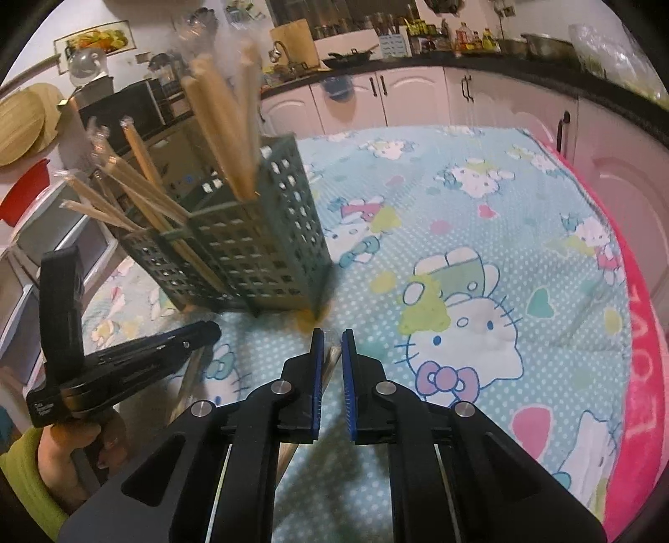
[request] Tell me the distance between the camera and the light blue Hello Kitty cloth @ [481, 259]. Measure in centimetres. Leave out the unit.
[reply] 18.8
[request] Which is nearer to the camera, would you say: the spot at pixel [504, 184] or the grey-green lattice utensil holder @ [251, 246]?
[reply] grey-green lattice utensil holder @ [251, 246]
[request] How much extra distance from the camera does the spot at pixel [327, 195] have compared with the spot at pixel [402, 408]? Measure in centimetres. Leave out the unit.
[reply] 26.9
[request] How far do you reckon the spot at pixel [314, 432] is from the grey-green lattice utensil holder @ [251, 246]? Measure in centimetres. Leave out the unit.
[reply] 12.4
